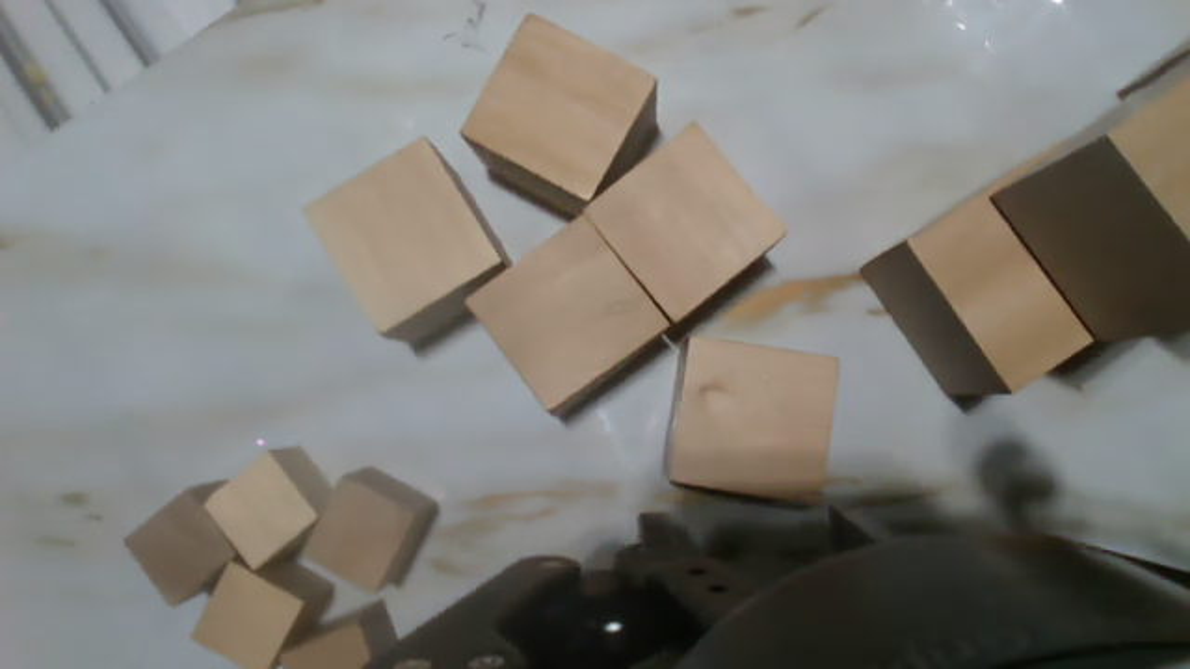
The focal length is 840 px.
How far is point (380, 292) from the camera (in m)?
0.28
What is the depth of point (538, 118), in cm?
28.3
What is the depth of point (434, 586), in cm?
31.8
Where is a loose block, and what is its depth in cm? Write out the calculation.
Position in the image: (595, 279)
Opposite edges: (509, 359), (627, 272)
Apparent size = √((627 − 509)² + (359 − 272)²) = 147 px
Real size ≈ 4.8 cm
Depth = focal length × real size ÷ apparent size = 840 × 4.8 ÷ 147 = 27.4 cm
